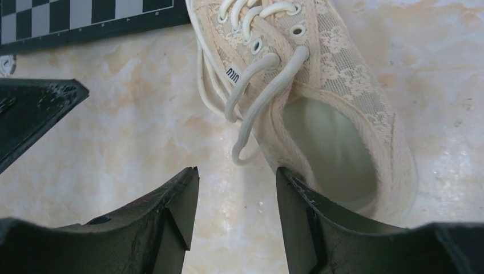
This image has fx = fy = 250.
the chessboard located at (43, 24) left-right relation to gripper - Left.
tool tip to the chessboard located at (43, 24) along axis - 21.1 cm.
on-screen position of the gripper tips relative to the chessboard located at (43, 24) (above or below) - Below.
